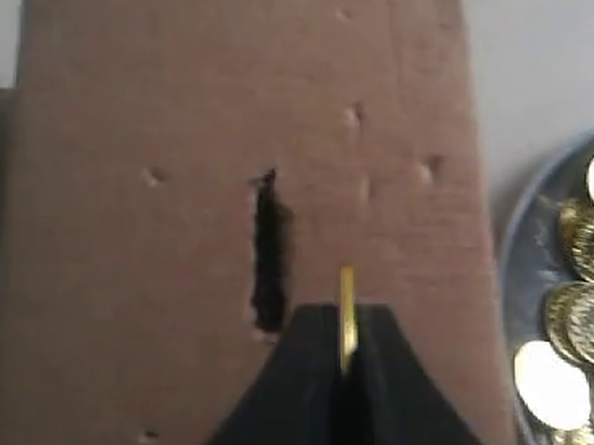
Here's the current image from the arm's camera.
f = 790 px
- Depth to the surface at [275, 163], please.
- In this image, the depth of the surface at [275, 163] is roughly 22 centimeters.
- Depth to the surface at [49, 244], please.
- In this image, the depth of the surface at [49, 244] is roughly 21 centimeters.
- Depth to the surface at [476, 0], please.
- In this image, the depth of the surface at [476, 0] is roughly 37 centimeters.
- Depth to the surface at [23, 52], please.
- In this image, the depth of the surface at [23, 52] is roughly 22 centimeters.
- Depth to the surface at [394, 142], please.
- In this image, the depth of the surface at [394, 142] is roughly 23 centimeters.
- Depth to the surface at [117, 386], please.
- In this image, the depth of the surface at [117, 386] is roughly 20 centimeters.
